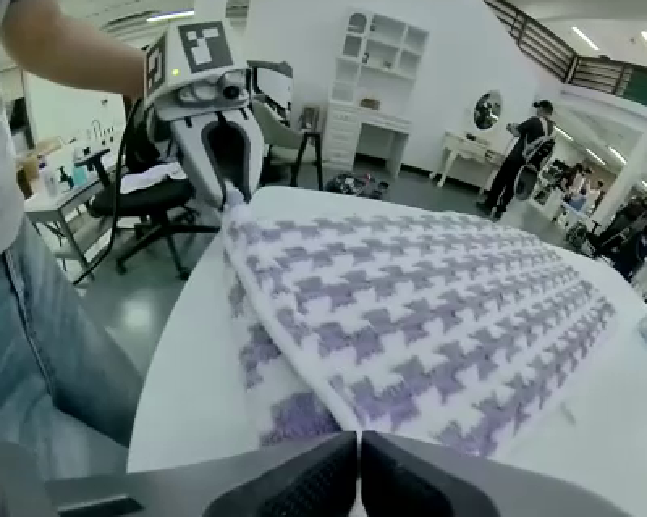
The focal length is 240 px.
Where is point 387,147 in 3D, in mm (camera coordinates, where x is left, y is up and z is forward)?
(-983, 1825, 3864)

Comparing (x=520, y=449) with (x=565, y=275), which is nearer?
(x=520, y=449)

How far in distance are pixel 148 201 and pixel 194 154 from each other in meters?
1.626

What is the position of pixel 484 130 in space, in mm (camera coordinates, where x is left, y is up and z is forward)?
(-2443, 2181, 3345)

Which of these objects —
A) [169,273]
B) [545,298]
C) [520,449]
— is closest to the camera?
[520,449]

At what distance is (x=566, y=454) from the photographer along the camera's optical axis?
4.20 inches

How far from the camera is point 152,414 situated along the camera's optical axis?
137mm

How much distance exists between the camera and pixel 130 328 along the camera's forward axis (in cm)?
121.8

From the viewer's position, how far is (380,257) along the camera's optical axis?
0.956 feet

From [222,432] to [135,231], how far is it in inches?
101.60

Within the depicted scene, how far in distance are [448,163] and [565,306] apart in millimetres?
3925

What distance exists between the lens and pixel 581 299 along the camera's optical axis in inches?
11.37

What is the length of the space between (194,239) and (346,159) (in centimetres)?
269.3

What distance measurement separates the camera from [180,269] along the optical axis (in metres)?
1.476

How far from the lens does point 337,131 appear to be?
356.6cm

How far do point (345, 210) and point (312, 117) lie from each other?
12.717 ft

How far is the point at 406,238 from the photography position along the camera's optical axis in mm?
336

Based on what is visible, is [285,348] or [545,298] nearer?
[285,348]

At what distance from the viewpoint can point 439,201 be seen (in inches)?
125.49

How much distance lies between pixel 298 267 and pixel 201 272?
0.106 metres

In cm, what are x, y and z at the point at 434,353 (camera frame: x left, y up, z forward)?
(-9.8, -8.2, 19.1)

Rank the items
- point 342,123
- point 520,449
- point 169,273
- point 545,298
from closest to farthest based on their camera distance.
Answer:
point 520,449, point 545,298, point 169,273, point 342,123

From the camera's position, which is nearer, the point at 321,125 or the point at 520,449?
the point at 520,449
